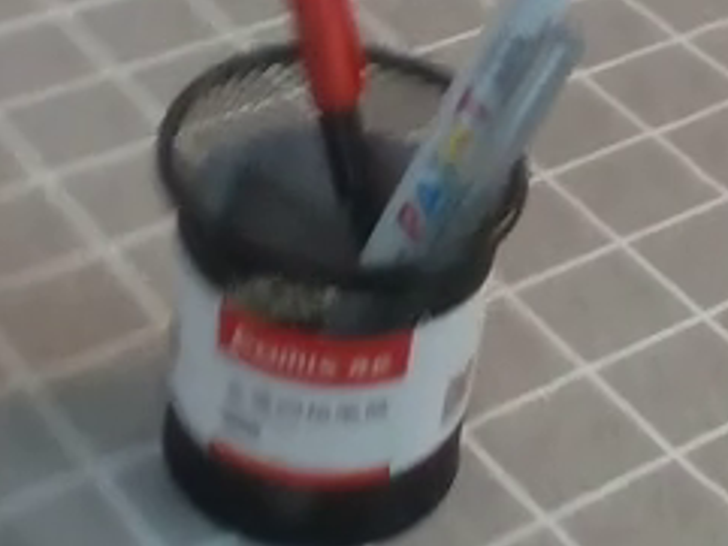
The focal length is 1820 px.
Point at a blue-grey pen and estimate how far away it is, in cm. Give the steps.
Position in the image: (469, 107)
Edges: (441, 106), (525, 153)
Size in pixels = sqrt((525 - 441)^2 + (153 - 106)^2) = 96 px
True size ≈ 2.3 cm
Depth = focal length * true size / size in pixels = 1820 * 2.3 / 96 = 43.6 cm
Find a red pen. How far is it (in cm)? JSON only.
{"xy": [324, 34], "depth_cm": 45.0}
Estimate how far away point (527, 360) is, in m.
0.54
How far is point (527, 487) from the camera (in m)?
0.50
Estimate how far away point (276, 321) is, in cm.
42.7
